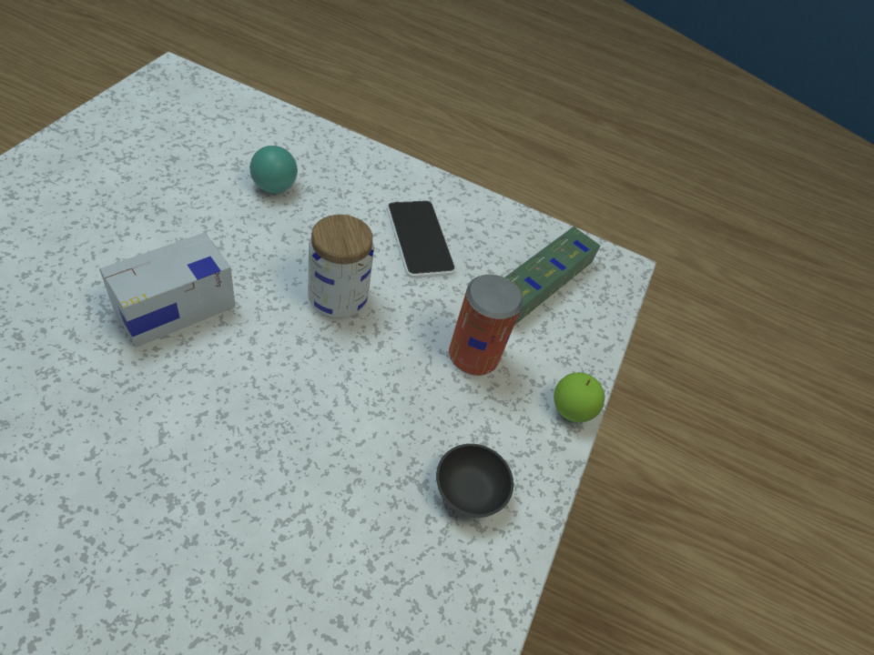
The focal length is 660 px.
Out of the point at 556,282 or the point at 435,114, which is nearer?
the point at 556,282

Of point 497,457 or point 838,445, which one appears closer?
point 497,457

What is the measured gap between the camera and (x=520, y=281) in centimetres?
88.3

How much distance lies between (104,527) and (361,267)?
1.243 ft

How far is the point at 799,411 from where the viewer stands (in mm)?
1800

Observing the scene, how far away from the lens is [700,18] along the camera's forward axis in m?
3.009

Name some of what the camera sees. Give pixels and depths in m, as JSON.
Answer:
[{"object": "phone", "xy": [421, 239], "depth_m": 0.943}, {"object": "jar", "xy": [340, 266], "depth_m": 0.766}]

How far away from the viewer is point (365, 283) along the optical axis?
0.812 metres

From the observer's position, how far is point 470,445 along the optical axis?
728mm

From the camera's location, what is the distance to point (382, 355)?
819 mm

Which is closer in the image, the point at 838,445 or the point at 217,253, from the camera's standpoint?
the point at 217,253

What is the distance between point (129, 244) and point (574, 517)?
109.9cm

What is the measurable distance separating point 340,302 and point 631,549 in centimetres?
101.0

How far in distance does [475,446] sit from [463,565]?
0.126 metres

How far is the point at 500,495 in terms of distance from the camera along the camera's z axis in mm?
715

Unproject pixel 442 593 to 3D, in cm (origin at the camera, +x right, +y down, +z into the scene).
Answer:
(0.5, 26.3, 65.3)

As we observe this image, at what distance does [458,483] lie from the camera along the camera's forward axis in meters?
0.724

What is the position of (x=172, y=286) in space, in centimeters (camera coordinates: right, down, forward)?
(-29.6, -4.6, 73.9)
